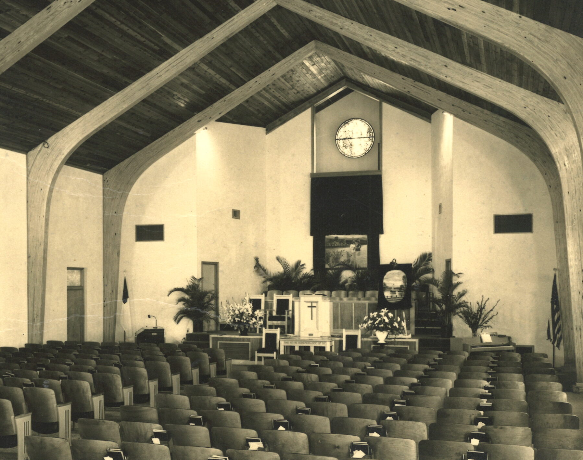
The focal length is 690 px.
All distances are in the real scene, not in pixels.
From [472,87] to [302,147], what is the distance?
10.9m

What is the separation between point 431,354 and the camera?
12678mm

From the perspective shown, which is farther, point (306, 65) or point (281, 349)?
point (306, 65)

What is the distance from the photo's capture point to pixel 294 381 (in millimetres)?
9526

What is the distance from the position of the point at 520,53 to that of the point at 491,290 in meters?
9.11

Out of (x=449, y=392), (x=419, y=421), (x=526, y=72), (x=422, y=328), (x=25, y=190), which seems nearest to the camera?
(x=419, y=421)

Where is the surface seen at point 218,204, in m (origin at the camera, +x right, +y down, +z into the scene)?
(-2.22, -0.77, 20.81)

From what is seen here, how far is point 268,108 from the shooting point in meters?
21.8

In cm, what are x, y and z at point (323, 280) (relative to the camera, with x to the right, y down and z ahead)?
(104, 161, 2213)

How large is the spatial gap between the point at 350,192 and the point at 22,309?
446 inches

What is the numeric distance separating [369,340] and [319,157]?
7.78 metres

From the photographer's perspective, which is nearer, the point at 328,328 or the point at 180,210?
the point at 328,328

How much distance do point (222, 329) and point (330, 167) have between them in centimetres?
692

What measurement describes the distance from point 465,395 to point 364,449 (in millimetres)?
2878

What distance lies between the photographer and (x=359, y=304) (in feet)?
68.2

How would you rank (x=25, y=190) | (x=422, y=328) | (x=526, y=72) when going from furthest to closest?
(x=422, y=328), (x=25, y=190), (x=526, y=72)

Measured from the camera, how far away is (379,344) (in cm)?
1611

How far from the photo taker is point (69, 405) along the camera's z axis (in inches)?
323

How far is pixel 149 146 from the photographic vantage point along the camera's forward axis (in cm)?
1893

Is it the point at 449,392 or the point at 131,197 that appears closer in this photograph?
the point at 449,392

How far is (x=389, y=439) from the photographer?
5.76 m

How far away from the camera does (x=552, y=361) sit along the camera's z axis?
16.5m

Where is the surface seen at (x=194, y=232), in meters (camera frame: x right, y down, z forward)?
(-2.79, 0.08, 19.71)
